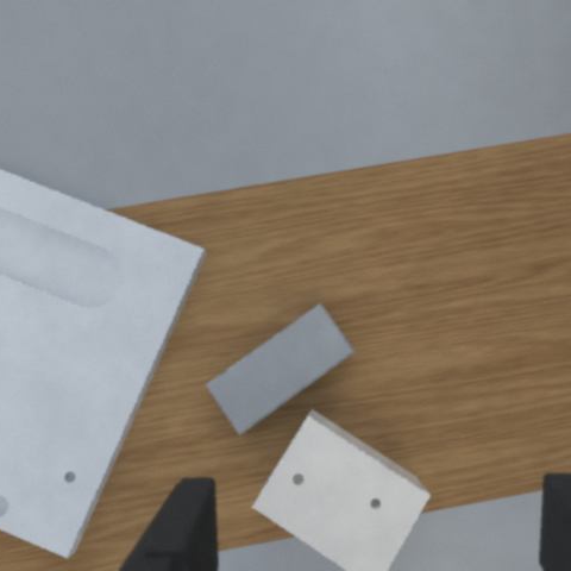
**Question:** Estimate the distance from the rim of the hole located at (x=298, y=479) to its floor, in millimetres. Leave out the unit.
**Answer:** 5

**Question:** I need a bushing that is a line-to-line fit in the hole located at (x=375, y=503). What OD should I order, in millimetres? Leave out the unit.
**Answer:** 5

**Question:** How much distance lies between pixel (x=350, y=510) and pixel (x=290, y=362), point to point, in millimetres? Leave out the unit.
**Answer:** 82

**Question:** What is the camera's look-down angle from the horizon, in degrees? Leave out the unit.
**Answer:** 80

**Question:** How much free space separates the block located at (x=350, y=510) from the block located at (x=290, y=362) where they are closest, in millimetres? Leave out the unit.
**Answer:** 12

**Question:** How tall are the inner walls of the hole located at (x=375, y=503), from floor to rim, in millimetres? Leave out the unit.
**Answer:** 5

